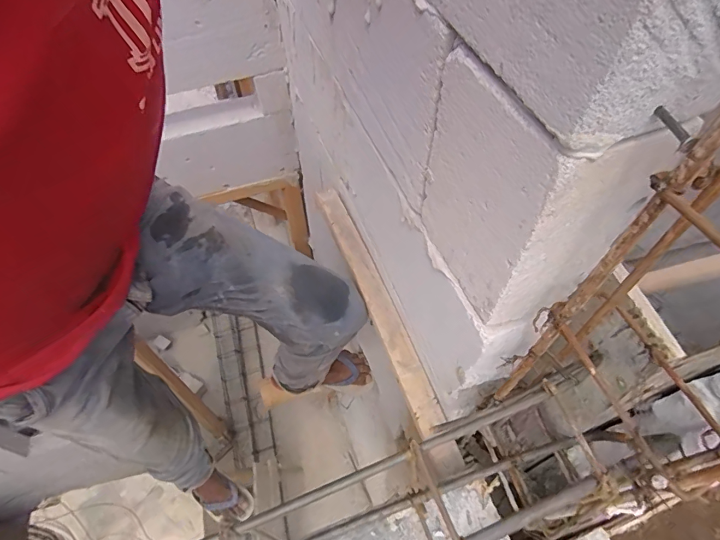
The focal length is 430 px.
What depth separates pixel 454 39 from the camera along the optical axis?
311 millimetres

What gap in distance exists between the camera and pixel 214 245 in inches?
23.88

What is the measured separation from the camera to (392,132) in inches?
19.53

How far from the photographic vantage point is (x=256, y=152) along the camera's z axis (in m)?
1.146

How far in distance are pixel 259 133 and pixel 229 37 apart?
0.255 metres

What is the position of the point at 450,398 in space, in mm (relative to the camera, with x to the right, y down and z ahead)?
(119, 169, 566)

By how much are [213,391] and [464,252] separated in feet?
8.702

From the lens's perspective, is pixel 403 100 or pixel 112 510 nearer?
pixel 403 100

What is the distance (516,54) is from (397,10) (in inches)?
6.72

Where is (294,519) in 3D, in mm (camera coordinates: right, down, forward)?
(-176, 666, 1152)

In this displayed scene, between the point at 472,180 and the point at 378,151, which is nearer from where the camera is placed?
the point at 472,180

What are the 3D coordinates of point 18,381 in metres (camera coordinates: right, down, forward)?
(-0.380, 0.124, 0.479)

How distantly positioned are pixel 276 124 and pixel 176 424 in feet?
2.415

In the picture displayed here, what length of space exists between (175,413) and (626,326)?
0.698 meters

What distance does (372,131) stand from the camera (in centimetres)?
54.9

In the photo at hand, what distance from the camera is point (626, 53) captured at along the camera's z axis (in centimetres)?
18.7

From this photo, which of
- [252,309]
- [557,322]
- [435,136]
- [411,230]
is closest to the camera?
[557,322]

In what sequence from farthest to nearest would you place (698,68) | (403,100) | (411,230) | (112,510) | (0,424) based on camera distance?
(0,424) > (112,510) > (411,230) > (403,100) > (698,68)

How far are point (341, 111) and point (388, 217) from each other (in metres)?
0.192

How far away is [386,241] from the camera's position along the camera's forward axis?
0.628 meters

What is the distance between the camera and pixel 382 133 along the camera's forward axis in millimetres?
525

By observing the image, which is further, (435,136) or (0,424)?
(0,424)

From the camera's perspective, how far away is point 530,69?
0.791 feet
